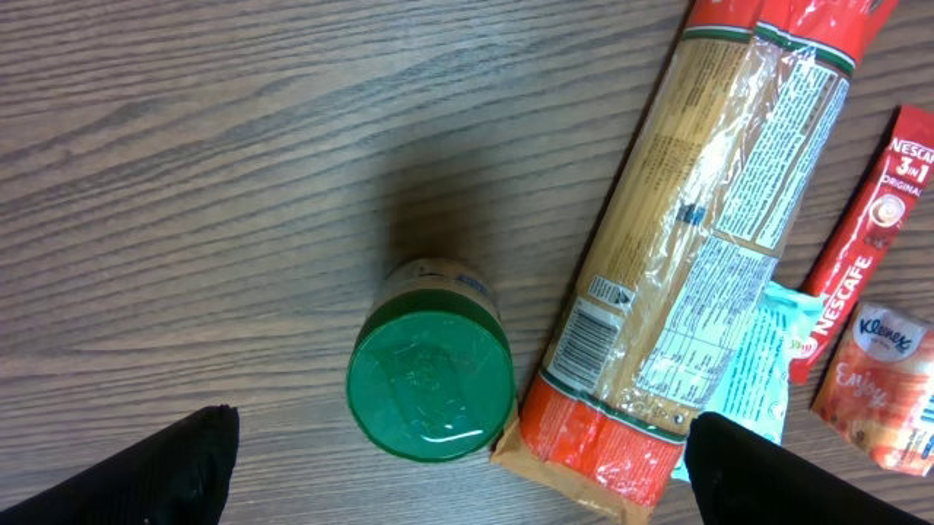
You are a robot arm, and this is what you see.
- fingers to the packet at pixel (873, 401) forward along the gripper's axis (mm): 121
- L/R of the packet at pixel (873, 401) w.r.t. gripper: right
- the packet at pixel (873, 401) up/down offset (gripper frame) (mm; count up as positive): -97
